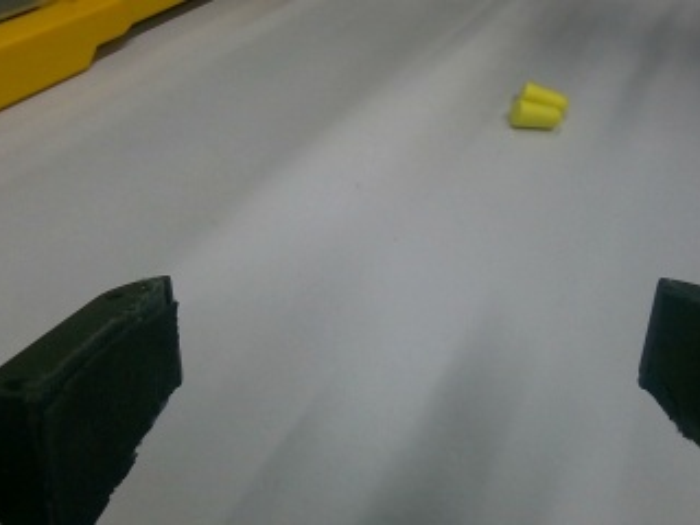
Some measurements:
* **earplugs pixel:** (541, 106)
